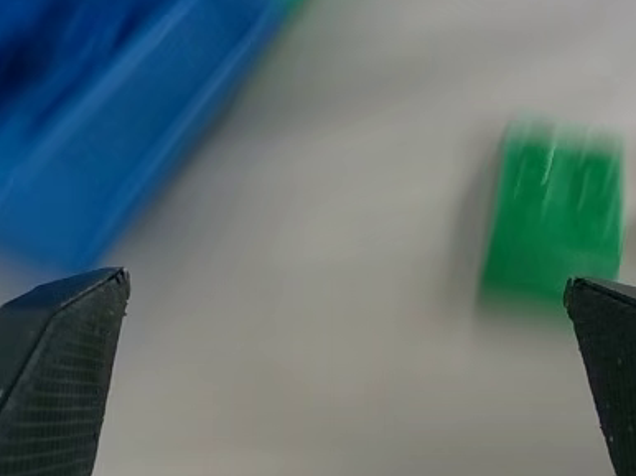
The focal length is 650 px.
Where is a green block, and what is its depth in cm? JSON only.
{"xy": [557, 210], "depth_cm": 17.6}
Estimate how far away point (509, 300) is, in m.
0.174
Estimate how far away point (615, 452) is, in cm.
8.7
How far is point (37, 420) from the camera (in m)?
0.067
